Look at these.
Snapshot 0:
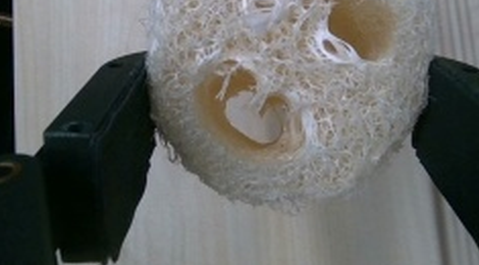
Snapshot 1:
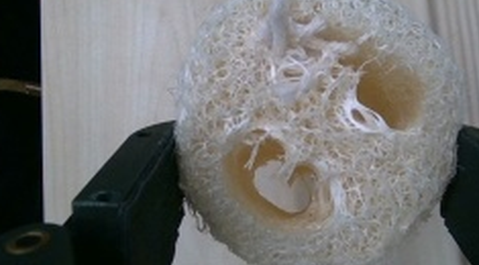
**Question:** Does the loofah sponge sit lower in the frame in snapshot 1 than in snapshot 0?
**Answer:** yes

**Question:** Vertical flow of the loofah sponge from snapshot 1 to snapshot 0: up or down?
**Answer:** up

